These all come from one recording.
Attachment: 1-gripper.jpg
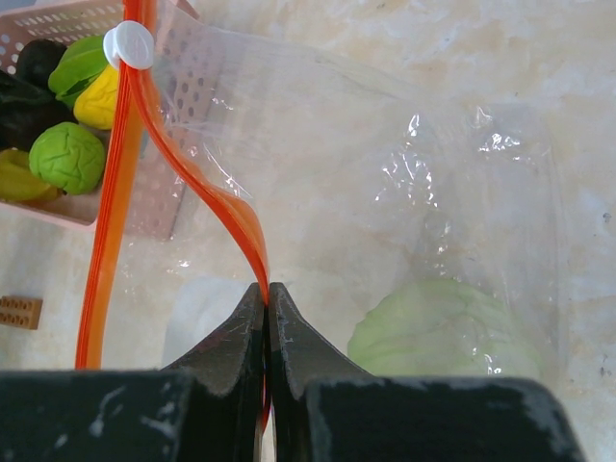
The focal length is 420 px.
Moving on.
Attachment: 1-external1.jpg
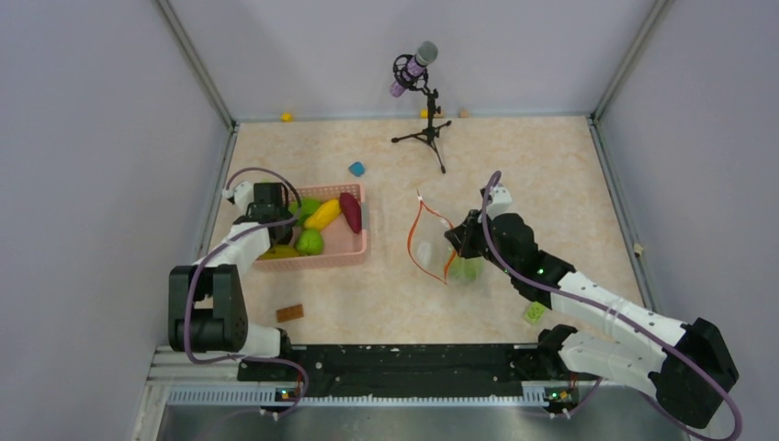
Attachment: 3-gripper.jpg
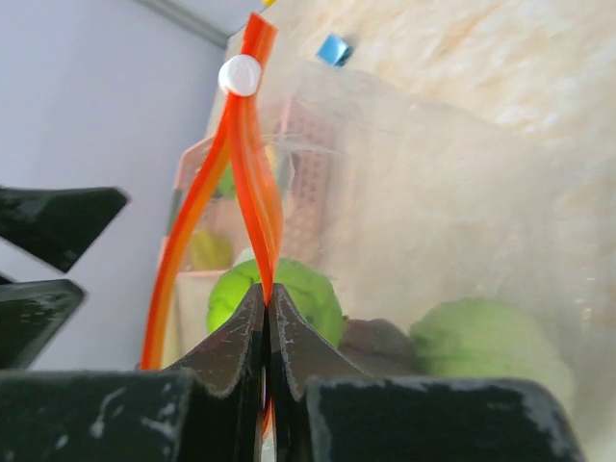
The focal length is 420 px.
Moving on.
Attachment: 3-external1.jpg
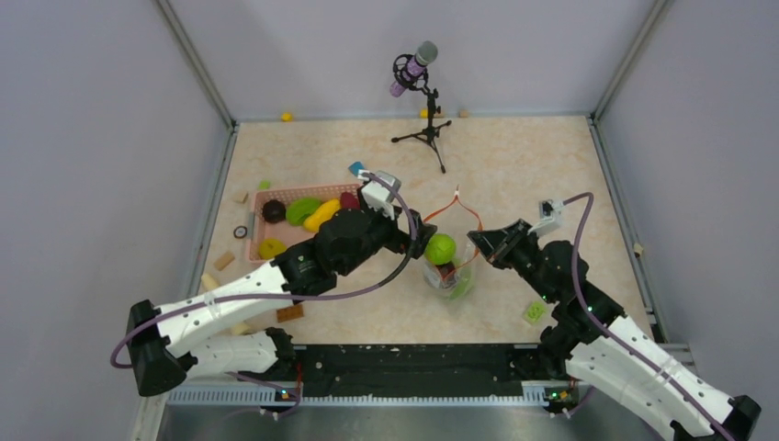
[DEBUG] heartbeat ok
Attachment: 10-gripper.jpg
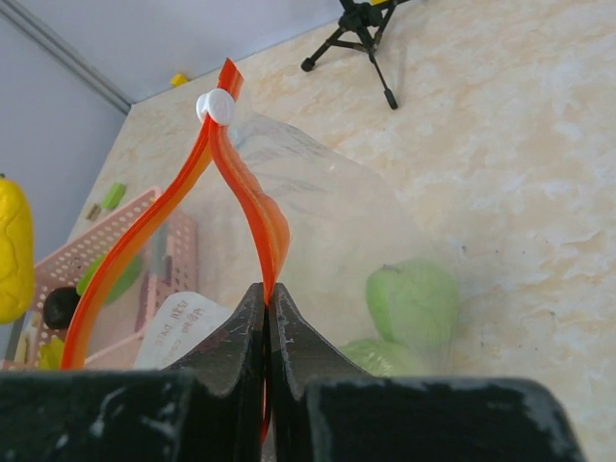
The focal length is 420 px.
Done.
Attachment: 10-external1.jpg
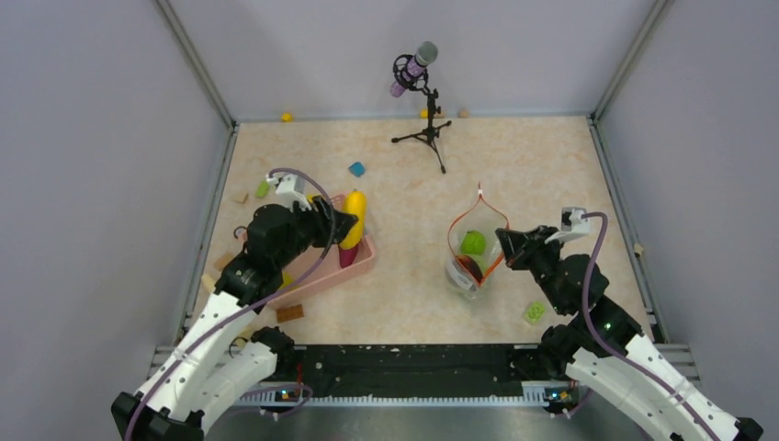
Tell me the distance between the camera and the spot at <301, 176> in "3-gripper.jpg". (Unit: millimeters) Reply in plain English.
The distance between the lens and the spot at <301, 176> in "3-gripper.jpg" is 489 mm.
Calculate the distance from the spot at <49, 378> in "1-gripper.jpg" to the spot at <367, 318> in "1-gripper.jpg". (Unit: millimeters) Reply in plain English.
The 3D distance between the spot at <49, 378> in "1-gripper.jpg" and the spot at <367, 318> in "1-gripper.jpg" comes to 263 mm.
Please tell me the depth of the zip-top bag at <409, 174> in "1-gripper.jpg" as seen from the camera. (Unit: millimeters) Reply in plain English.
From the lens, the zip-top bag at <409, 174> in "1-gripper.jpg" is about 294 mm away.
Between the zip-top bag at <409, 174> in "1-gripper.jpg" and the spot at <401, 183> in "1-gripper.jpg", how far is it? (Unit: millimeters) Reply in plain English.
The distance from the spot at <401, 183> in "1-gripper.jpg" to the zip-top bag at <409, 174> in "1-gripper.jpg" is 8 mm.
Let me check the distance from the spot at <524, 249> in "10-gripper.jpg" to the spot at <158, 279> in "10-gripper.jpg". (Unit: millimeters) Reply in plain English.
Going straight from the spot at <524, 249> in "10-gripper.jpg" to the spot at <158, 279> in "10-gripper.jpg" covers 351 mm.
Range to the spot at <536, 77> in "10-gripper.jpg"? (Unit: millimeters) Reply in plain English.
The spot at <536, 77> in "10-gripper.jpg" appears at a camera distance of 410 mm.
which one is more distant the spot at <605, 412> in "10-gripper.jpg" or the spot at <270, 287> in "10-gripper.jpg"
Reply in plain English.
Of the spot at <605, 412> in "10-gripper.jpg" and the spot at <270, 287> in "10-gripper.jpg", the one farther from the camera is the spot at <605, 412> in "10-gripper.jpg".
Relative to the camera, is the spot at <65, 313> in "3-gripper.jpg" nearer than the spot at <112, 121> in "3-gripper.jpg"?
yes
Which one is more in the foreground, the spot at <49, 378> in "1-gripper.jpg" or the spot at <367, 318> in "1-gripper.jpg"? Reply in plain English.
Comparing how far the spot at <49, 378> in "1-gripper.jpg" and the spot at <367, 318> in "1-gripper.jpg" are from the camera, the nearer is the spot at <49, 378> in "1-gripper.jpg".
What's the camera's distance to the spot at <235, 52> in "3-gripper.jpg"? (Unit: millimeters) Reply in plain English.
The spot at <235, 52> in "3-gripper.jpg" appears at a camera distance of 869 mm.
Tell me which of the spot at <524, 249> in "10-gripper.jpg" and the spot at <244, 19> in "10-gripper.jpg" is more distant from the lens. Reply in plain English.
Comparing how far the spot at <524, 249> in "10-gripper.jpg" and the spot at <244, 19> in "10-gripper.jpg" are from the camera, the farther is the spot at <244, 19> in "10-gripper.jpg".
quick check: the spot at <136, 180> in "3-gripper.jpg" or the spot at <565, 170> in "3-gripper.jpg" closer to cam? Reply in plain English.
The nearer to the camera, of the spot at <136, 180> in "3-gripper.jpg" and the spot at <565, 170> in "3-gripper.jpg", is the spot at <565, 170> in "3-gripper.jpg".
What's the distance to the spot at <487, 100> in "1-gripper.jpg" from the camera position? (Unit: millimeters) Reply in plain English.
The estimated depth of the spot at <487, 100> in "1-gripper.jpg" from the camera is 284 mm.
